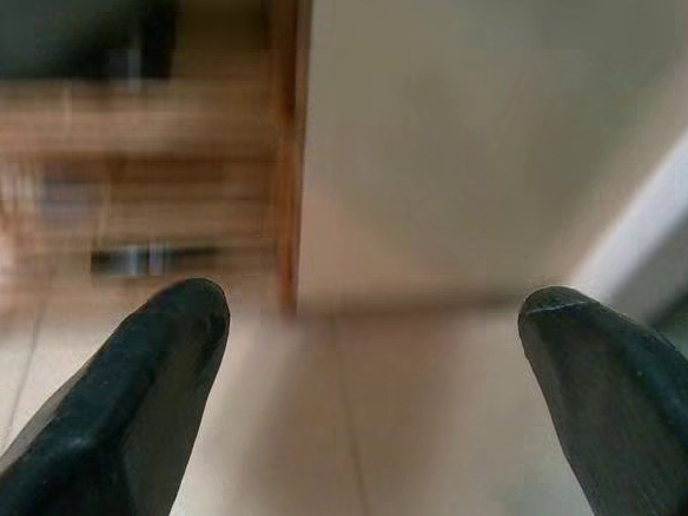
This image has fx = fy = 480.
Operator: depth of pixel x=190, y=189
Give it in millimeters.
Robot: 821
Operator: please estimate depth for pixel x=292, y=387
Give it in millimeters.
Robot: 839
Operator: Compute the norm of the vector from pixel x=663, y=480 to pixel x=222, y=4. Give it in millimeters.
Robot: 753
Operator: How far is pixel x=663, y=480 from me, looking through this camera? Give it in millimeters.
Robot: 62
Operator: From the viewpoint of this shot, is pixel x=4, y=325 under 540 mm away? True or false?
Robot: false
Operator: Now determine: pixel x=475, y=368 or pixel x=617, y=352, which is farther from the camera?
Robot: pixel x=475, y=368
